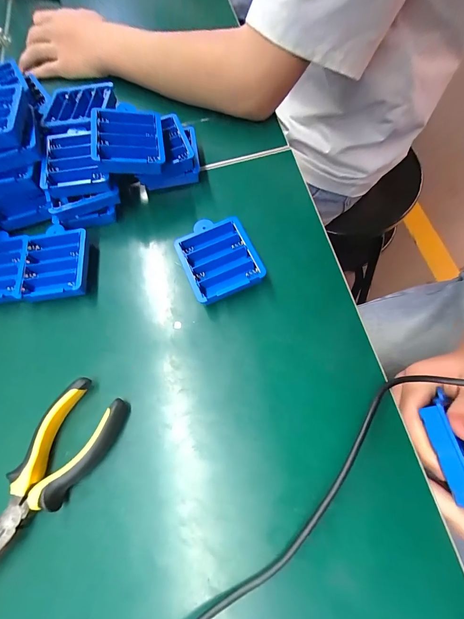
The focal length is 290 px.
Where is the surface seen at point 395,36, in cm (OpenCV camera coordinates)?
(17.2, -28.6, 32.1)

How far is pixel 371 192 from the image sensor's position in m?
0.563

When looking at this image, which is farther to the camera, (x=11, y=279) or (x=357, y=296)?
(x=357, y=296)

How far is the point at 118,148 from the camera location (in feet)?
0.881

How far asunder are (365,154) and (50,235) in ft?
1.525

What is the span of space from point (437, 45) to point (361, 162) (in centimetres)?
14.7

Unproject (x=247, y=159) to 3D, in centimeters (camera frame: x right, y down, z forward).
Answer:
(1.7, -16.6, 33.0)

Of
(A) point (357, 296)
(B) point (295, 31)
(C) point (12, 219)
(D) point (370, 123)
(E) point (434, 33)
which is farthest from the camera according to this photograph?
(A) point (357, 296)

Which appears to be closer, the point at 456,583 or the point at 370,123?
the point at 456,583

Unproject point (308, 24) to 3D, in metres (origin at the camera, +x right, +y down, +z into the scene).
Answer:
(0.066, -0.245, 0.262)

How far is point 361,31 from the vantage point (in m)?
0.288

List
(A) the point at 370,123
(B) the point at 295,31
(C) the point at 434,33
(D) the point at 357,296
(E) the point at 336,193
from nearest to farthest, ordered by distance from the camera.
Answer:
1. (B) the point at 295,31
2. (C) the point at 434,33
3. (A) the point at 370,123
4. (E) the point at 336,193
5. (D) the point at 357,296

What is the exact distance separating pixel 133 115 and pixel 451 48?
0.406 metres

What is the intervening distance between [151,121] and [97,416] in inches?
10.96

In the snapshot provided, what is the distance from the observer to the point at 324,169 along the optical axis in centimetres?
50.6

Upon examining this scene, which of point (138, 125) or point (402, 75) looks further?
point (402, 75)

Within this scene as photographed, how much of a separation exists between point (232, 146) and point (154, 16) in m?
0.418

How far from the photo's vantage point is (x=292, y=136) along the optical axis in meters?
0.495

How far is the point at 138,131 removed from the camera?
28.2 centimetres

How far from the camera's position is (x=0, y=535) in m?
0.189

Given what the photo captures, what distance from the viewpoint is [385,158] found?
1.566ft

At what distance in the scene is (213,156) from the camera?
1.278 feet

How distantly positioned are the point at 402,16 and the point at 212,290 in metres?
0.336
